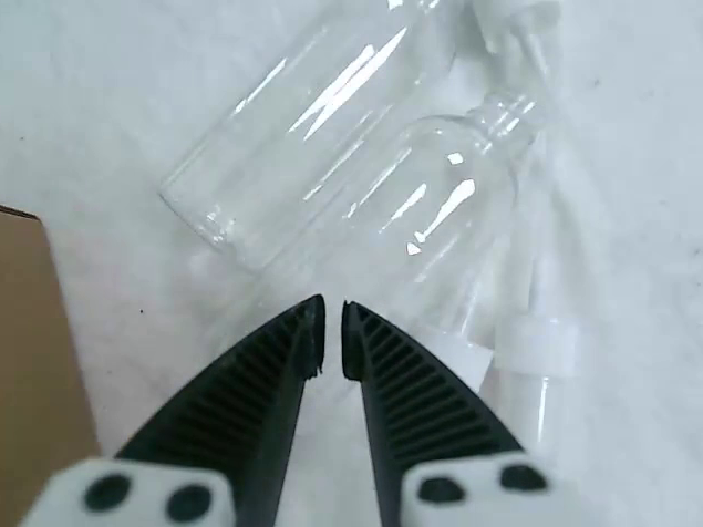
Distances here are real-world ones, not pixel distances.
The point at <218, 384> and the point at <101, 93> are 13.5 centimetres apart.
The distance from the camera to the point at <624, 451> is 15.6 centimetres.
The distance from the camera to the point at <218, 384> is 10.1 centimetres.
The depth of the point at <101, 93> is 18.3 centimetres.
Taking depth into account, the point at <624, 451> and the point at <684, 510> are 3.0 centimetres apart.
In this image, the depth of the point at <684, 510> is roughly 15.7 centimetres.
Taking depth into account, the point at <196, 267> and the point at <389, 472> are 11.6 centimetres apart.
